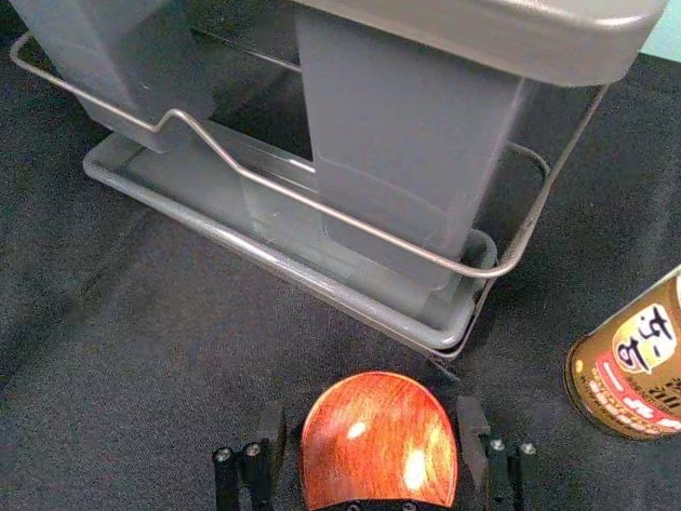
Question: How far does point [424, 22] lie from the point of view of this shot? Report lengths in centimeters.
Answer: 7.7 centimeters

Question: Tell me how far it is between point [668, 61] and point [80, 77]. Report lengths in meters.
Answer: 0.381 meters

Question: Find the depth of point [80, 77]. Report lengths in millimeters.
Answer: 193 millimeters

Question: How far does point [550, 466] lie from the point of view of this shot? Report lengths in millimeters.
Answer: 180 millimeters

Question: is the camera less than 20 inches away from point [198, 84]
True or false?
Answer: True

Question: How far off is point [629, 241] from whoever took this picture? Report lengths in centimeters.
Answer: 23.2 centimeters

